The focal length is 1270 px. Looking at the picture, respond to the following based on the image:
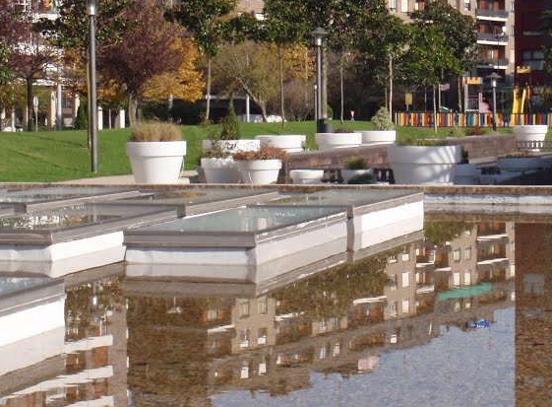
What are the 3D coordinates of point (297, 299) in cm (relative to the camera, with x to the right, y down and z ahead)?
(19, 82, 1100)

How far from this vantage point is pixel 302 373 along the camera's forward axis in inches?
315

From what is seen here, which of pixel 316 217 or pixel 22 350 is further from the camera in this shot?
pixel 316 217

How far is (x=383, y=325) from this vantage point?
378 inches

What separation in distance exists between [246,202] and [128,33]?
3045 cm

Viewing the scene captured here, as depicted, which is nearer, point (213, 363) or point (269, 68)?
point (213, 363)

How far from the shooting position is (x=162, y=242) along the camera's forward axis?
12.6 m

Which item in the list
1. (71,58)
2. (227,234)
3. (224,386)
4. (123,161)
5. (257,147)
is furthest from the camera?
(71,58)

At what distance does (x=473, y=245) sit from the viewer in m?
14.8

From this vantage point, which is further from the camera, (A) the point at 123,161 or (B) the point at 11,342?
(A) the point at 123,161

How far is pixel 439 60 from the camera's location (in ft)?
259

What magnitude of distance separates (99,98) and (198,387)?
61.9 m

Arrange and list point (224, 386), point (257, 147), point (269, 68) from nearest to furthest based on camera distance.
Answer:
point (224, 386) → point (257, 147) → point (269, 68)

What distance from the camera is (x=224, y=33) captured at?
175 feet

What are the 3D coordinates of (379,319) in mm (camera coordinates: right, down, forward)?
(800, 899, 9852)

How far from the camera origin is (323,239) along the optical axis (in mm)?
14036

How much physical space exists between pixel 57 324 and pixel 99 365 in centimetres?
74

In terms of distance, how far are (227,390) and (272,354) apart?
3.52ft

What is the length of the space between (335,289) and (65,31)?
102ft

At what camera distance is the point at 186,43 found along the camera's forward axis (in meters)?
66.9

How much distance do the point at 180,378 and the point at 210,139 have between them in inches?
913

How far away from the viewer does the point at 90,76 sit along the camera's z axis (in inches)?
1154

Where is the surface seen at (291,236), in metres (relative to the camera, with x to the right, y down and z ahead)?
(0.16, 0.33, 13.08)
